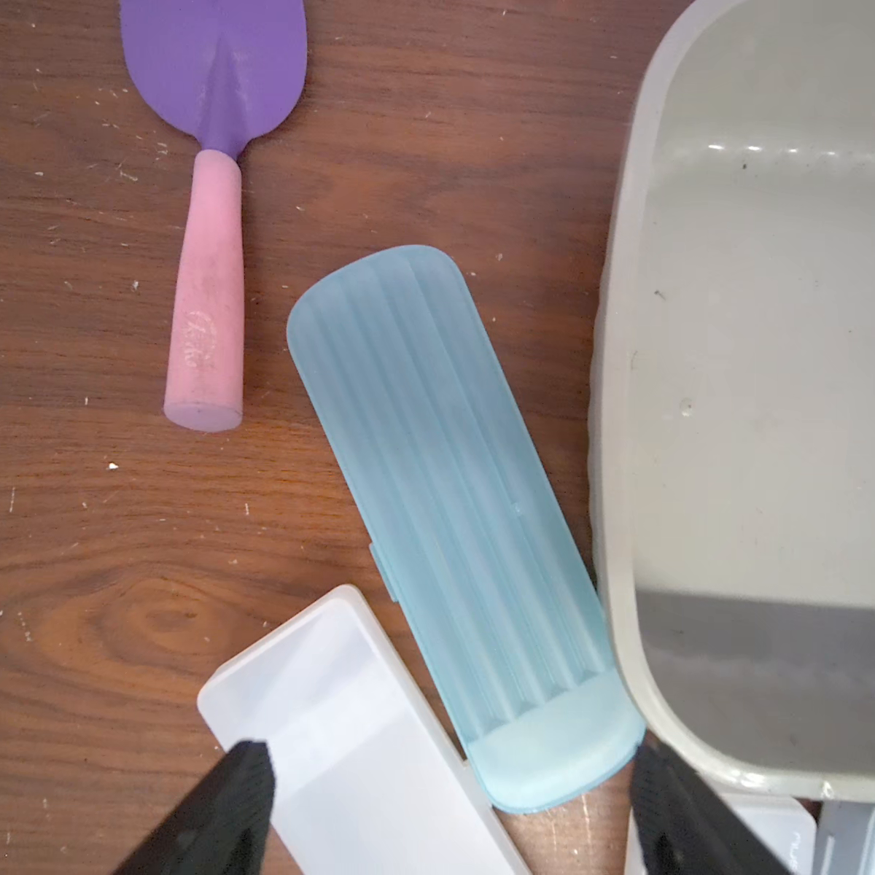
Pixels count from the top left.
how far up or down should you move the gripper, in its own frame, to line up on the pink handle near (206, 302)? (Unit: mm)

55 millimeters up

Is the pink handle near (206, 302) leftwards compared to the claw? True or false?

True

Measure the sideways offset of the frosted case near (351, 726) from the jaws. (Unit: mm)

41 millimeters to the left

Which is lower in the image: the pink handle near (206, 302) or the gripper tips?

The gripper tips

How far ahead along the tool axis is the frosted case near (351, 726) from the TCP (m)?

0.069 meters

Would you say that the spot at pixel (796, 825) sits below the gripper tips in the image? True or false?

True

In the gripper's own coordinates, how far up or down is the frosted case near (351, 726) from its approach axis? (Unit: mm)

90 millimeters down

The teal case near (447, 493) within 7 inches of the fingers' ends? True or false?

True

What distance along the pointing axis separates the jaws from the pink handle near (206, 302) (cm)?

12.7 centimeters

